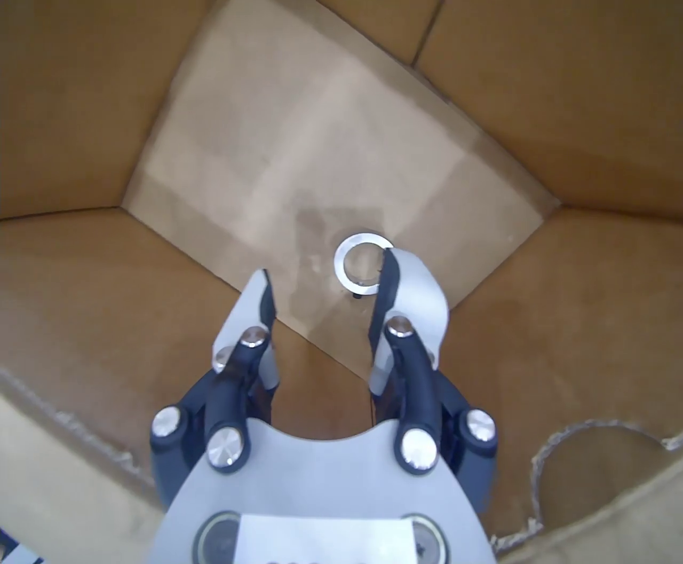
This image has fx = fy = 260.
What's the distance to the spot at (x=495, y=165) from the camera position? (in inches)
7.1 in
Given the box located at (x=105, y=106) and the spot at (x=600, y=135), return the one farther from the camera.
the box located at (x=105, y=106)
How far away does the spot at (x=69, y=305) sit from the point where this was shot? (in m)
0.128 m
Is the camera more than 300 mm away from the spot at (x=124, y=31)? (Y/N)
N
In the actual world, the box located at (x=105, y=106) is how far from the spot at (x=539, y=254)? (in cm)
30.8 cm
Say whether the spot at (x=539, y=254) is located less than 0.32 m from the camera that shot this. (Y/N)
Y
